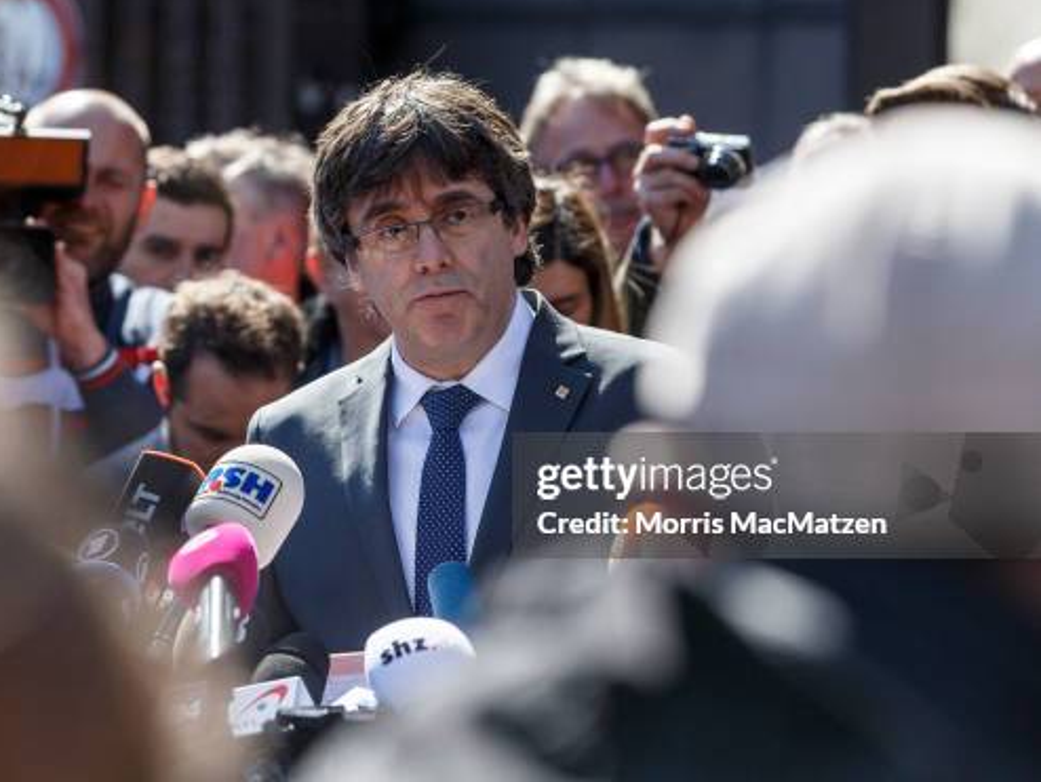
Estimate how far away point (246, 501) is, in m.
5.70
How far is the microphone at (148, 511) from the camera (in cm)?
603.1
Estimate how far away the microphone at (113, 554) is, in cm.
564.1
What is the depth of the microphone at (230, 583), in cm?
493.7
